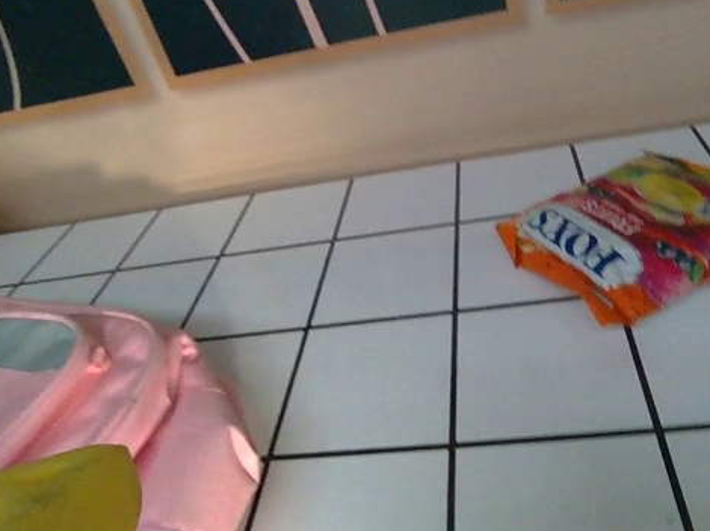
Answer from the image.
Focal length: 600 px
jaw tip to the bag at pixel (32, 379) distance = 11.4 inches
required lateral move for the snack pack at pixel (660, 225) = Right
the snack pack at pixel (660, 225) distance along gripper axis = 10.1 inches
